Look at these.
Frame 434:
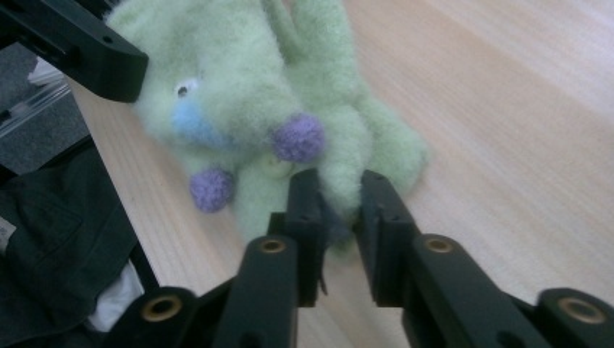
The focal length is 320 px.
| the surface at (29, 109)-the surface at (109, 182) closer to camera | the surface at (109, 182) |
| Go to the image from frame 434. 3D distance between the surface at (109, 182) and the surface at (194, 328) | 28.7cm |
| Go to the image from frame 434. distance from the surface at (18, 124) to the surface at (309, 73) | 138.3cm |
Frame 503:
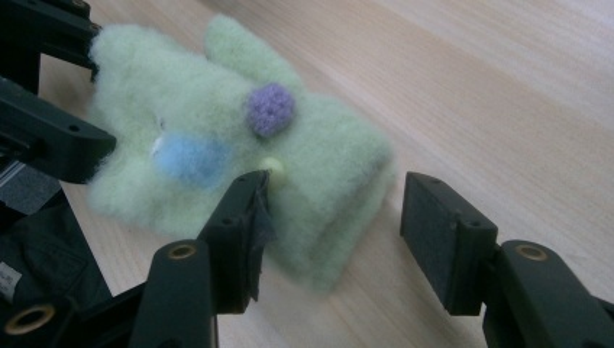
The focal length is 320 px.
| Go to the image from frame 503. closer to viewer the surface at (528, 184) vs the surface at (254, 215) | the surface at (254, 215) |
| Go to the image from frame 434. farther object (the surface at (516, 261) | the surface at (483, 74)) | the surface at (483, 74) |
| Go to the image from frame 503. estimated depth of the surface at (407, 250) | 11.7cm |
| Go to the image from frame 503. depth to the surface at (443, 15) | 15.1cm |
